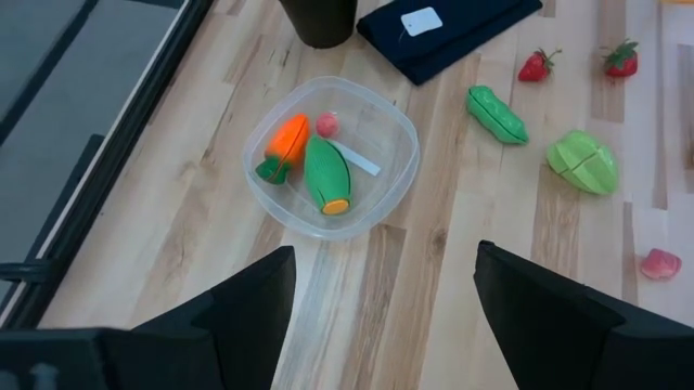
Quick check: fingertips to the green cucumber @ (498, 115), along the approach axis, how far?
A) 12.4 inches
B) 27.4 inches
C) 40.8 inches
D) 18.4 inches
A) 12.4 inches

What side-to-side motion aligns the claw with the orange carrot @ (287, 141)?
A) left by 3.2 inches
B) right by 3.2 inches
A) left by 3.2 inches

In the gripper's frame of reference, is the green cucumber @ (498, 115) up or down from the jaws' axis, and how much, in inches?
up by 0.3 inches

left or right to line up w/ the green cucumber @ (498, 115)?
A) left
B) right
B) right

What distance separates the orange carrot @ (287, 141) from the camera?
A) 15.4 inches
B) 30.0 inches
A) 15.4 inches

